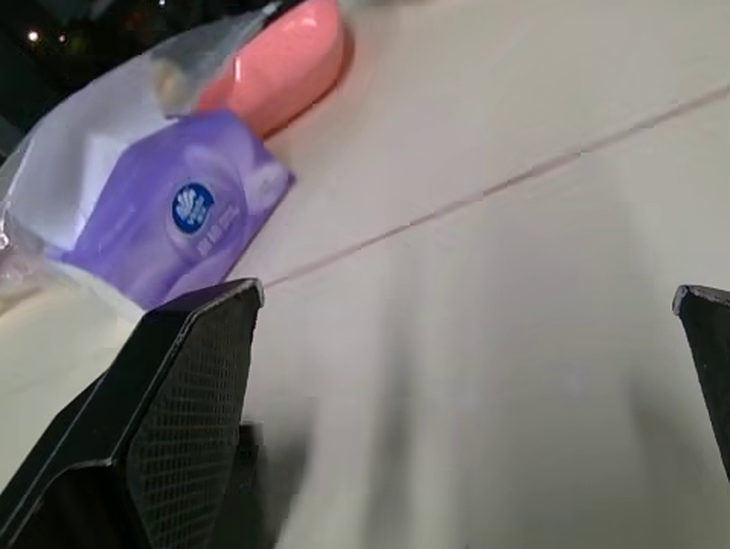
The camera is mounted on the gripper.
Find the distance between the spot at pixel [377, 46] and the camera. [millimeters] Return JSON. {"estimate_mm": 416}
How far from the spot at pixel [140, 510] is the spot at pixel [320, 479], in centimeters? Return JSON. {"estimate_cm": 13.9}
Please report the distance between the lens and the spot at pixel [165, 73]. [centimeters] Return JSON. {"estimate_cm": 43.3}
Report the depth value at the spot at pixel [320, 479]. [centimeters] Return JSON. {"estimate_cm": 19.5}
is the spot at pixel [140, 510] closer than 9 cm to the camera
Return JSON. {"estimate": true}
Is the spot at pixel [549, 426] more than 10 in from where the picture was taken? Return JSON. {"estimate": false}
